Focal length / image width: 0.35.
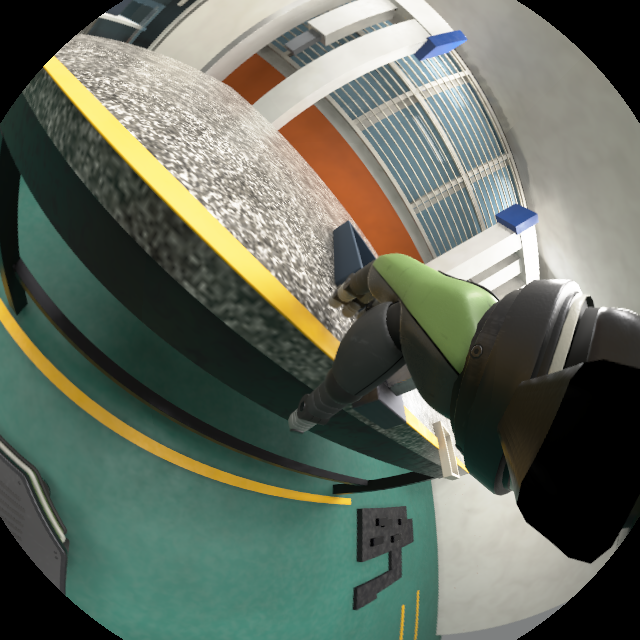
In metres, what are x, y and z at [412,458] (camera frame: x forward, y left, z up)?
(0.522, -0.263, -0.393)

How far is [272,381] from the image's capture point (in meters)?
0.27

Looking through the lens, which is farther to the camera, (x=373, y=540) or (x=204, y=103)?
(x=373, y=540)

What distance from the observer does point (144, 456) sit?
53.4 cm

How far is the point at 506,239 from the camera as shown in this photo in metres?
1.89

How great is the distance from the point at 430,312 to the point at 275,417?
1.27m

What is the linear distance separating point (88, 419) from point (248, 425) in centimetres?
75.0

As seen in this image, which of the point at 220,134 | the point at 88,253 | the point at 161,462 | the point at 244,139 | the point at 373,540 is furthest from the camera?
the point at 373,540

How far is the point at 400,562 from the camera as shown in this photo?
1.14 meters

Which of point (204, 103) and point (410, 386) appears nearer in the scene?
point (410, 386)

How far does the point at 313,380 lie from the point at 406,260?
161 mm

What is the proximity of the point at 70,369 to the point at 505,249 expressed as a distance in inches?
141.31

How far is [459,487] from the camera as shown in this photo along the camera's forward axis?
8.003ft

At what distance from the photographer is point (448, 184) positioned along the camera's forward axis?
2.13 m

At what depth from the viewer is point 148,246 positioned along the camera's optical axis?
0.438 ft

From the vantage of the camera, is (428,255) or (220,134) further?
(428,255)

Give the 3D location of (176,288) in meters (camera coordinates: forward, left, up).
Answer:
(0.183, 0.136, 0.030)

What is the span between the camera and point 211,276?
152 mm

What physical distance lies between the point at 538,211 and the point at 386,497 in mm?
4195

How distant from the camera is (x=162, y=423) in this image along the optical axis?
2.183 feet

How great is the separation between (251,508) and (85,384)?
858 millimetres

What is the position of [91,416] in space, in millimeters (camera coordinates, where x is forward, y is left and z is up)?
(434, 778, -328)

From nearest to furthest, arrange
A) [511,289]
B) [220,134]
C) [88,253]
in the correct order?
[88,253] < [220,134] < [511,289]
